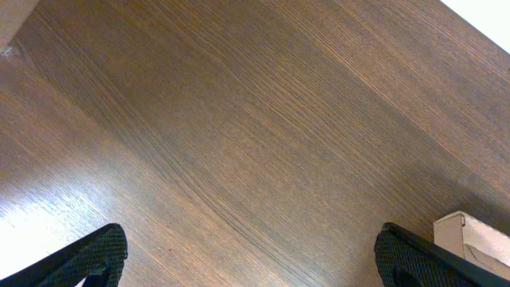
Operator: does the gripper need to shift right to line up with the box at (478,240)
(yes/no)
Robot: yes
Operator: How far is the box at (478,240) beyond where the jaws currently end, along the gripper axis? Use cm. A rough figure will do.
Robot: 16 cm
